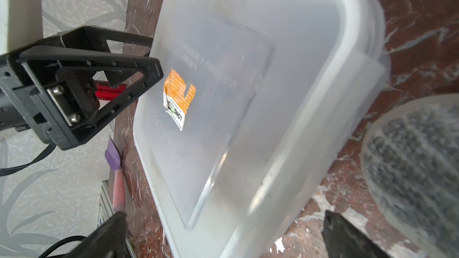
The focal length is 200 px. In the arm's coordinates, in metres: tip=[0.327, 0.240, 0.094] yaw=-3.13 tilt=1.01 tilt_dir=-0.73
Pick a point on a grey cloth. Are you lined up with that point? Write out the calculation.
Grey cloth: at (439, 148)
Where the gripper would land, going straight down: (231, 218)
Gap right in the picture ≈ 0.070 m
Gap up in the picture ≈ 0.033 m
Picture right, in the arm's axes = (cos(yaw), sin(yaw)) = (cos(-3.13), sin(-3.13)) = (-1.000, -0.012)
Picture up, in the arm's axes = (-sin(yaw), cos(yaw)) = (0.012, -1.000)
Move = gap right × picture right + gap up × picture up = 0.070 × (-1.000, -0.012) + 0.033 × (0.012, -1.000) = (-0.070, -0.034) m
Goal = tip + move = (0.327, 0.240) + (-0.070, -0.034) = (0.257, 0.206) m
Distance to move = √((-0.070)² + (-0.034)²) = 0.078 m
Lined up (within 0.02 m)? 0.078 ≥ 0.02, so no
